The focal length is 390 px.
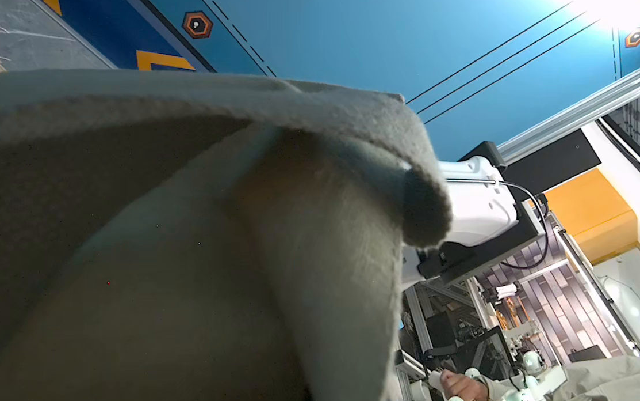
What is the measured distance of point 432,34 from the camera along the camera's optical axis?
0.65m

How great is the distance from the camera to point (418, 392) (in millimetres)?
1043

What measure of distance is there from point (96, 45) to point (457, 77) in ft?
2.11

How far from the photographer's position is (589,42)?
685 millimetres

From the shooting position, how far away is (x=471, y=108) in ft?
2.58

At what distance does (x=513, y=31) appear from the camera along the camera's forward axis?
2.159 feet

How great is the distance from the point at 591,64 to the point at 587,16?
0.12 meters

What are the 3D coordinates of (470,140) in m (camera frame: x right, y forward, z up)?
(0.346, 0.852, 0.131)

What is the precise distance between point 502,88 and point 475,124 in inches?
3.73

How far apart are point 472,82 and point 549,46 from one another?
0.511ft

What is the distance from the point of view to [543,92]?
769 millimetres

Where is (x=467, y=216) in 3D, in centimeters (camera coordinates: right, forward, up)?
(12.2, 31.3, -1.1)

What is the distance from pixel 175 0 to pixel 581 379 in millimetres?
1114

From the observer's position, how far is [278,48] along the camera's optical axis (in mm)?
653

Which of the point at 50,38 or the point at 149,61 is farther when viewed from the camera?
the point at 149,61

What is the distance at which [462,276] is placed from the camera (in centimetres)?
38.5

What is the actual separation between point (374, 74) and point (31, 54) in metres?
0.51

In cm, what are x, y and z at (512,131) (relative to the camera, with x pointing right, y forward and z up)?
(44.3, 84.3, 15.0)

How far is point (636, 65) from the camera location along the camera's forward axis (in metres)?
0.73
